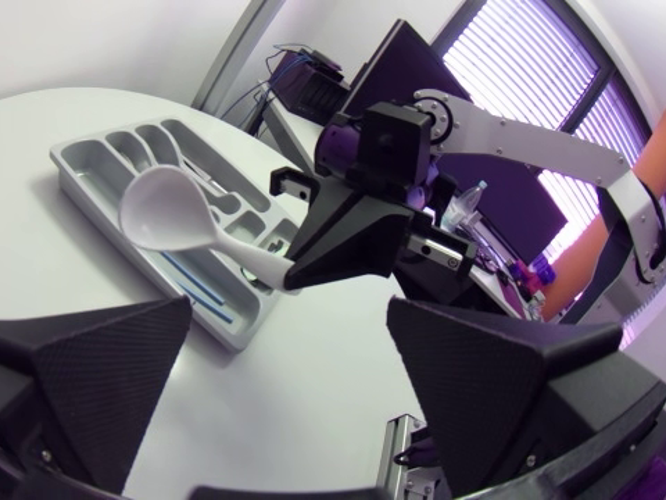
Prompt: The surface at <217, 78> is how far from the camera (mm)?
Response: Around 675 mm

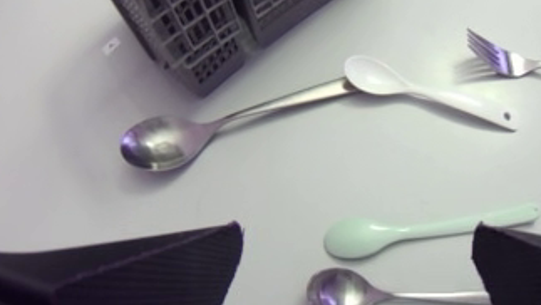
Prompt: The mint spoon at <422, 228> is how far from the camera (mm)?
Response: Around 214 mm

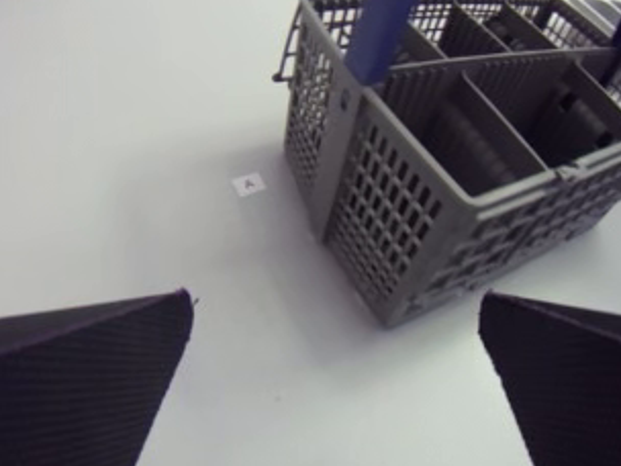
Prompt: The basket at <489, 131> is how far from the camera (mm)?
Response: Around 196 mm

